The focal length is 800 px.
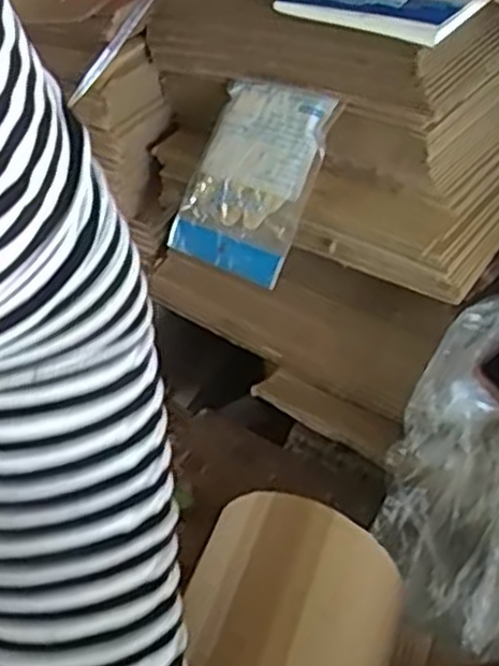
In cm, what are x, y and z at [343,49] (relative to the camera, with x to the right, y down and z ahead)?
(8.4, -25.1, 69.2)

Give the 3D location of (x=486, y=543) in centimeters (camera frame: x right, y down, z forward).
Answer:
(16.7, 14.5, 59.3)

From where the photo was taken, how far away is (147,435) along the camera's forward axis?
330 millimetres

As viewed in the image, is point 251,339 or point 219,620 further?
point 251,339

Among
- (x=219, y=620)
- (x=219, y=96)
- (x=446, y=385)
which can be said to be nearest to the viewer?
(x=219, y=620)

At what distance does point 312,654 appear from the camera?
0.49 meters

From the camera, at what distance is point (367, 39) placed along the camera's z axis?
66.8 cm

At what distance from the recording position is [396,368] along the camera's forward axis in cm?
68.1

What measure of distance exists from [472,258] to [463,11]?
199 millimetres

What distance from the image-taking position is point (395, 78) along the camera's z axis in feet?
2.19

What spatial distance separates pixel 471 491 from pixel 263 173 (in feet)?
1.06

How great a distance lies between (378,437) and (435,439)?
55 mm

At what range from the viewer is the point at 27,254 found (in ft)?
0.89

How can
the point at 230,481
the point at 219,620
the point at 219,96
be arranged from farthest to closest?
1. the point at 219,96
2. the point at 230,481
3. the point at 219,620

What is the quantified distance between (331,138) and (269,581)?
40.3cm

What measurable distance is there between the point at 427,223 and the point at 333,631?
32.7 cm

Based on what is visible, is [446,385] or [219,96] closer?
[446,385]

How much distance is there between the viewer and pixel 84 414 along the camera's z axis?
30.9 centimetres

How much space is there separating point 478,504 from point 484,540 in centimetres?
2.5

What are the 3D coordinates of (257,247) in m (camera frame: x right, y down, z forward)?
(0.007, -0.079, 0.730)

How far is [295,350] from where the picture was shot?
2.387ft

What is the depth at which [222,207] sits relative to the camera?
754 millimetres

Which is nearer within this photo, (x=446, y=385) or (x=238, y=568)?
(x=238, y=568)
